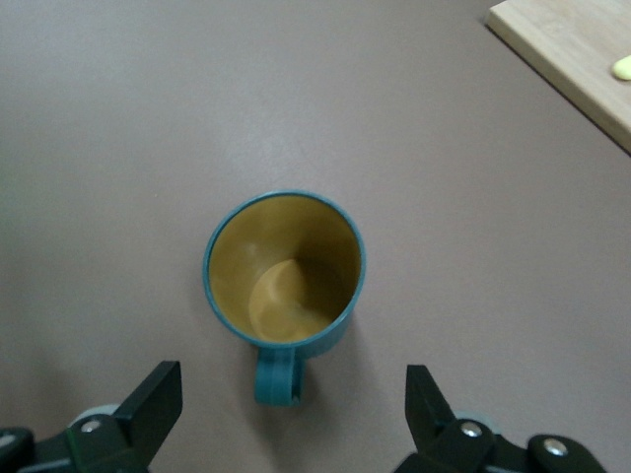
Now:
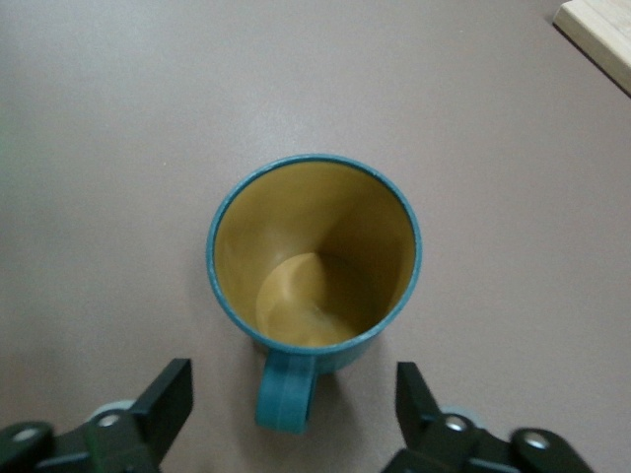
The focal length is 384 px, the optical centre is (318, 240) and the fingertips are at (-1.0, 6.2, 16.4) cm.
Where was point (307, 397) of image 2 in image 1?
[292, 380]
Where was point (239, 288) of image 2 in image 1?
[232, 300]
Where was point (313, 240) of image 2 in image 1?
[290, 250]
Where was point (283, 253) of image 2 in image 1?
[266, 264]
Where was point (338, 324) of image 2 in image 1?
[318, 317]
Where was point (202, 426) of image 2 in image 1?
[216, 412]
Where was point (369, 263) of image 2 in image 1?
[337, 264]
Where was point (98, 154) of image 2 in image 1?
[93, 192]
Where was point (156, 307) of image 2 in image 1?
[165, 321]
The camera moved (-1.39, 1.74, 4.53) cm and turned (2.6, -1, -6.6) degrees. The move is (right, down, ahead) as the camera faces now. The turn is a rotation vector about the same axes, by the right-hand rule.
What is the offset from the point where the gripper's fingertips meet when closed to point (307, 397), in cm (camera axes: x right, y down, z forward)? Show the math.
Match in image 1: (292, 380)
Lens distortion: small
With the camera's turn undone = (292, 380) rotated by (-2.6, 1, 6.6) degrees = (281, 396)
Shift in x = 281 − 307 = -26 px
Pixels from centre = 281 − 318 = -37 px
Depth = (focal length × move right − pixels from centre × move ahead) ÷ shift = (384 × (-1.39) − (-37) × 4.53) ÷ (-26) = (-533.76 − (-167.61)) ÷ (-26) = -366.15 ÷ (-26) = 14.1 cm
Right of the camera = (x − centre x) × depth ÷ focal length = (307 − 318) × 14.1 ÷ 384 = -0.4 cm
Down from the camera = (y − centre y) × depth ÷ focal length = (397 − 240) × 14.1 ÷ 384 = 5.8 cm
Offset = (right, down, depth) − fingertips = (-0.4, 5.8, 14.1) − (-1.0, 6.2, 16.4) = (0.6, -0.4, -2.3) cm
If I closed now, would that point be between the fingertips? yes
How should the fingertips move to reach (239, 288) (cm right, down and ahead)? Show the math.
Match in image 1: (232, 300)
Lens distortion: small
With the camera's turn undone = (232, 300) rotated by (-2.6, 1, 6.6) degrees = (231, 308)
Shift in y = 308 − 288 = 20 px
Pixels from centre = 308 − 240 = 68 px
Depth = (focal length × move down − pixels from centre × move ahead) ÷ shift = (384 × 1.74 − 68 × 4.53) ÷ 20 = (668.16 − 308.04) ÷ 20 = 360.12 ÷ 20 = 18.0 cm
Right of the camera = (x − centre x) × depth ÷ focal length = (239 − 318) × 18.0 ÷ 384 = -3.7 cm
Down from the camera = (y − centre y) × depth ÷ focal length = (288 − 240) × 18.0 ÷ 384 = 2.2 cm
Offset = (right, down, depth) − fingertips = (-3.7, 2.2, 18.0) − (-1.0, 6.2, 16.4) = (-2.7, -4.0, 1.6) cm
If I closed now, would that point be between the fingertips? no
